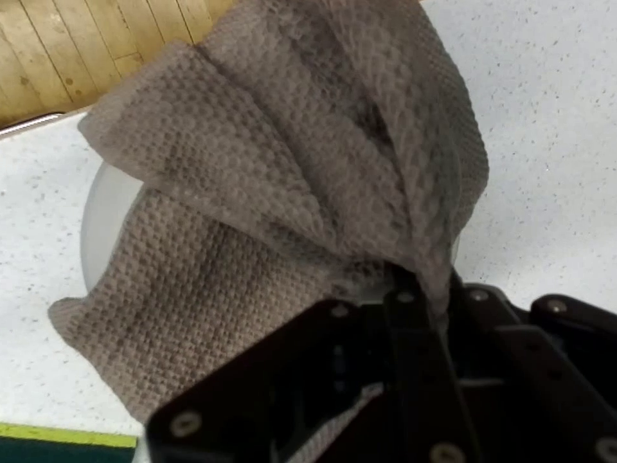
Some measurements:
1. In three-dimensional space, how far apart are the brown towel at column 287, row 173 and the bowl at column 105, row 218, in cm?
10 centimeters
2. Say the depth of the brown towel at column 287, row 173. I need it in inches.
7 inches
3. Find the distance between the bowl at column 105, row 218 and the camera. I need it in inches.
8 inches
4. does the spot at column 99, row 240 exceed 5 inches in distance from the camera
Yes
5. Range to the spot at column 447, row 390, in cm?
9 centimeters
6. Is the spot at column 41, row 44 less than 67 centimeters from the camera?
No
